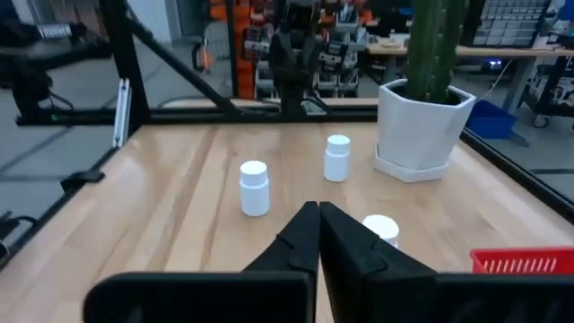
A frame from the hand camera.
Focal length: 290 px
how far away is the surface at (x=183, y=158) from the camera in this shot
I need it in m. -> 0.553 metres
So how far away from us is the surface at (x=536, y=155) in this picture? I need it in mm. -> 2242 millimetres
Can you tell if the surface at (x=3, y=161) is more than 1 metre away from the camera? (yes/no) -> Yes
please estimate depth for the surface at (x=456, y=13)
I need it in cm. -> 38.0 centimetres
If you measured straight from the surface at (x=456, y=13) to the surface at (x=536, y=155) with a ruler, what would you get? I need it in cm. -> 253.8 centimetres
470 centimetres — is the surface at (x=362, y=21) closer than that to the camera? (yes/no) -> Yes
